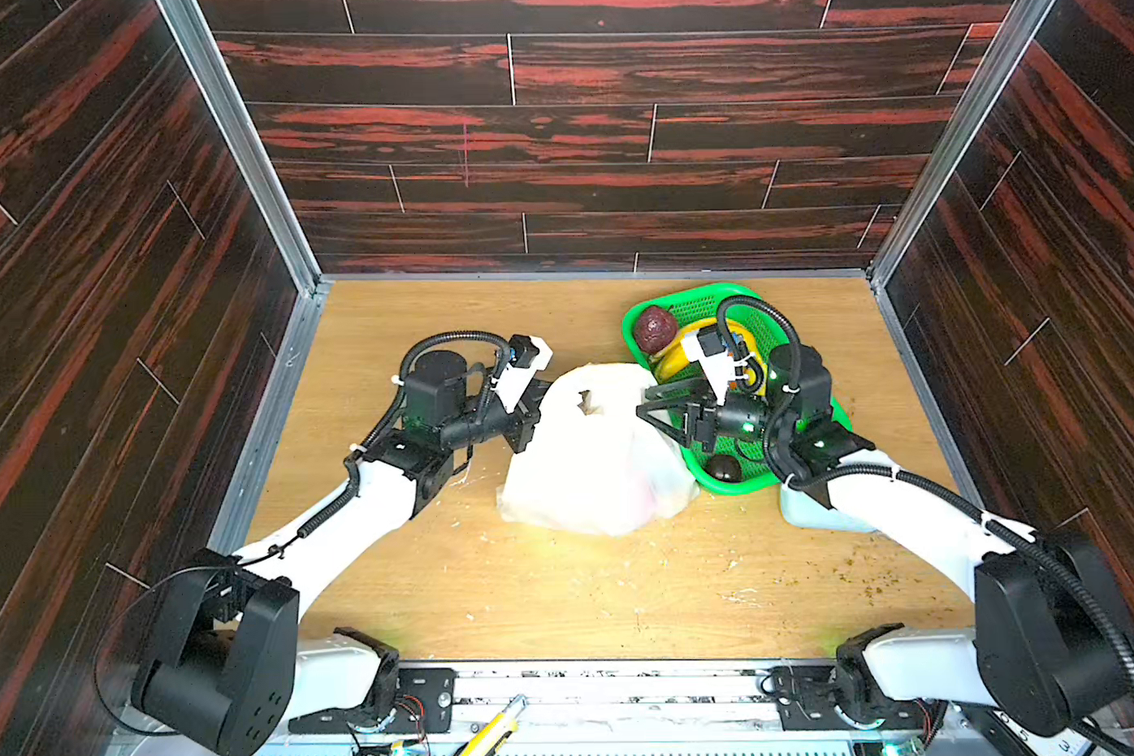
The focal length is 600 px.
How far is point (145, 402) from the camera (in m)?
0.798
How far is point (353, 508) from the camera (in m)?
0.537
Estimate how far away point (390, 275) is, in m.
1.254
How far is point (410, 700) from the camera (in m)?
0.747
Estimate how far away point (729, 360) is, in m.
0.711
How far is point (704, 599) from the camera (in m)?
0.834
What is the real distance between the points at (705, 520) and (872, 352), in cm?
49.7
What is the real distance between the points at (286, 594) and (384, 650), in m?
0.274
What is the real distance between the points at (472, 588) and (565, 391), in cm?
33.6
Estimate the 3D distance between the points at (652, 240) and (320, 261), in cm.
68.2
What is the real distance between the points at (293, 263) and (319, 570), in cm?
86.8
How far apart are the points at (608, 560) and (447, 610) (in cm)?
23.7
